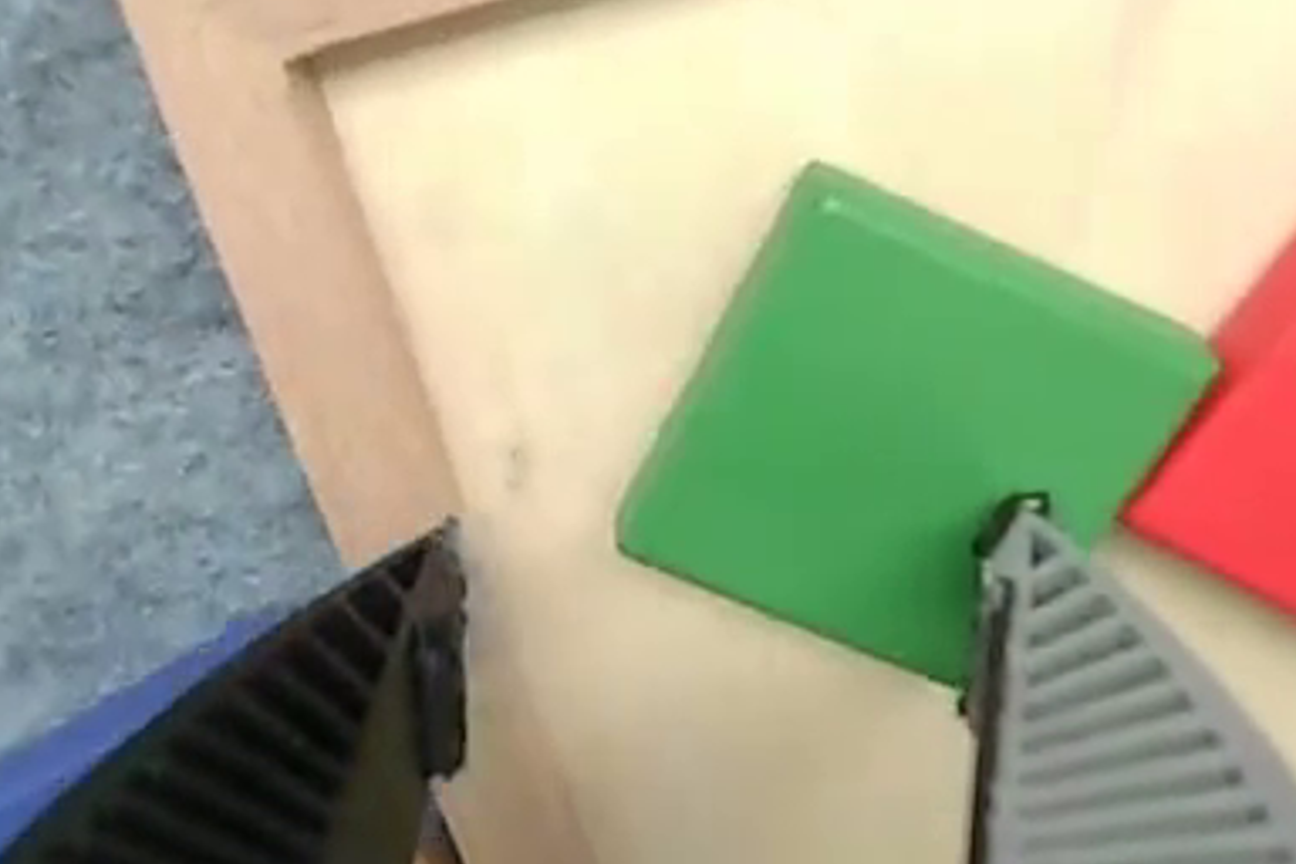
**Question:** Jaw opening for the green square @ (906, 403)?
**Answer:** 3.5 centimetres

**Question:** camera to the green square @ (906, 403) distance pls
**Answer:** 11.6 centimetres

